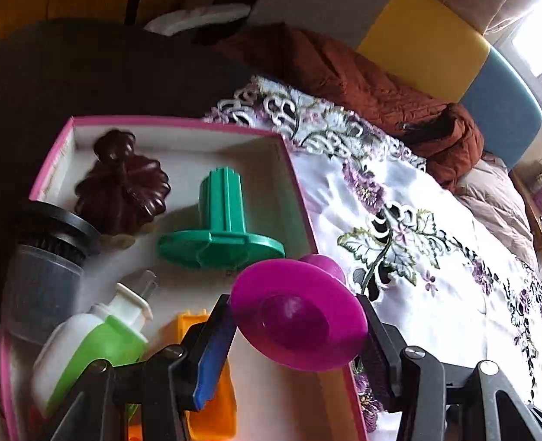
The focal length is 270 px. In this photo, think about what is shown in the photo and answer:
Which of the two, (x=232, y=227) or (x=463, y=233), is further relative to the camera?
(x=463, y=233)

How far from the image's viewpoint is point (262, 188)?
21.7 cm

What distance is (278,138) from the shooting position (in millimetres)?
221

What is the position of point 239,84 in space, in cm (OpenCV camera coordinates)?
(-4.4, -17.5, 31.1)

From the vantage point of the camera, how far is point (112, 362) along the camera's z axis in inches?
3.21

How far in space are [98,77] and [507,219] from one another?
33.70 inches

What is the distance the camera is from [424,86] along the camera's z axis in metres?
0.669

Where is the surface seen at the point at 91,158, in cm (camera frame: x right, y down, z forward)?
(-14.8, -5.2, 17.9)

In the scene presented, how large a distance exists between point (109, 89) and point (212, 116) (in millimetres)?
132

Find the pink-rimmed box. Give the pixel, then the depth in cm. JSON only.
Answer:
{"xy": [169, 121], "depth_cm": 19.4}

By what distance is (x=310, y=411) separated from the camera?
130mm

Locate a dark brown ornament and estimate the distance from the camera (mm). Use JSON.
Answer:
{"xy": [124, 186], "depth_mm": 134}

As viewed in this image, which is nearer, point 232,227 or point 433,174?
point 232,227

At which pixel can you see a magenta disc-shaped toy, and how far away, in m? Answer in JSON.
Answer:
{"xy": [299, 312], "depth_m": 0.097}

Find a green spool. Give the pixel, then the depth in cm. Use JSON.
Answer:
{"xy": [221, 225], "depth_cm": 14.6}

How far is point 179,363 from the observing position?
0.229ft

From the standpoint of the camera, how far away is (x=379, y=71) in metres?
0.628

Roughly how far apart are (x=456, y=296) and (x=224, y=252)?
264mm

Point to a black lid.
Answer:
[60,224]

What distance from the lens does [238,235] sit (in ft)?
0.472

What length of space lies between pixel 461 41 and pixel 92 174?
988 mm

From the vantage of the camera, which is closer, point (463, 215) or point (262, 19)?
point (463, 215)
